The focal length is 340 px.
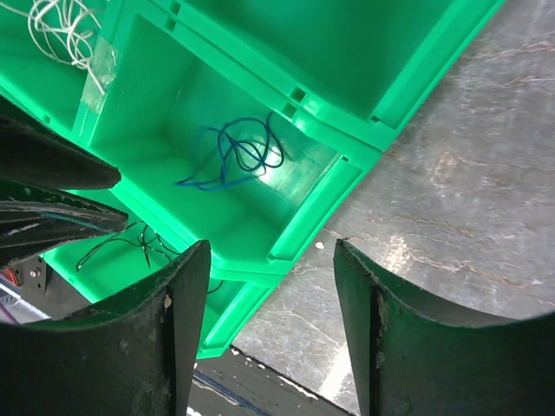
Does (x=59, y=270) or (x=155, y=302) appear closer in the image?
(x=155, y=302)

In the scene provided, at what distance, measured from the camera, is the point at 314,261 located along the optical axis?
0.295 m

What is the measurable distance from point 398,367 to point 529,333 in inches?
1.56

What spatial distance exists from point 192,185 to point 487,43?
0.230 metres

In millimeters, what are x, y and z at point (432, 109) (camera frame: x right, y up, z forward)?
(107, 68, 231)

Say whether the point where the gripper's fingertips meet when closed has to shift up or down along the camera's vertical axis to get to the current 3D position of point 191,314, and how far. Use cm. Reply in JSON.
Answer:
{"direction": "down", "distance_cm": 1.8}

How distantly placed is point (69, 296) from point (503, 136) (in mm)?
488

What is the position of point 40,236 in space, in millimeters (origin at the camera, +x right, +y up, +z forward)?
(-102, -12, 146)

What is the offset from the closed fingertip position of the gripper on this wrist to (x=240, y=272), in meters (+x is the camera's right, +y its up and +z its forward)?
(-0.023, -0.028, 0.096)

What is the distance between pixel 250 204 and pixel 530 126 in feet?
0.687

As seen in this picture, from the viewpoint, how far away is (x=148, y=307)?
8.1 cm

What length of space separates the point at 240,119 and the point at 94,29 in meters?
0.161

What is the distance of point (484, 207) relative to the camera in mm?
236

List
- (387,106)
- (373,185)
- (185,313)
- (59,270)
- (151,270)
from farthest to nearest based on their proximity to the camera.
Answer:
(151,270) > (59,270) > (373,185) > (387,106) > (185,313)

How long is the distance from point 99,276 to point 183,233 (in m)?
0.130

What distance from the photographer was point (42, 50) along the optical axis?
0.314 metres

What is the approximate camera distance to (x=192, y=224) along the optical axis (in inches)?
9.44

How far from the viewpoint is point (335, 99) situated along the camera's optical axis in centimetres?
20.9

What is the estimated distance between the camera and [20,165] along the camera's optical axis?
141 mm

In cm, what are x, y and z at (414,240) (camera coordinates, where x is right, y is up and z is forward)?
(10.7, -2.5, 26.0)

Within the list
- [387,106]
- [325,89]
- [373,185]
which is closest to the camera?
[387,106]

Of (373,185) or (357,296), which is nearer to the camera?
(357,296)

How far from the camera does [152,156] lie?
0.921 feet

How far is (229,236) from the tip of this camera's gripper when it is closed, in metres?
0.108

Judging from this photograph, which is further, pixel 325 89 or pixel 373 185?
pixel 373 185

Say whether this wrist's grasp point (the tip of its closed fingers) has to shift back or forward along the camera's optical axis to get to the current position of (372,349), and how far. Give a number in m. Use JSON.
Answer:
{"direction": "back", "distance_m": 0.056}

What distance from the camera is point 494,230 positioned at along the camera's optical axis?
23.8cm
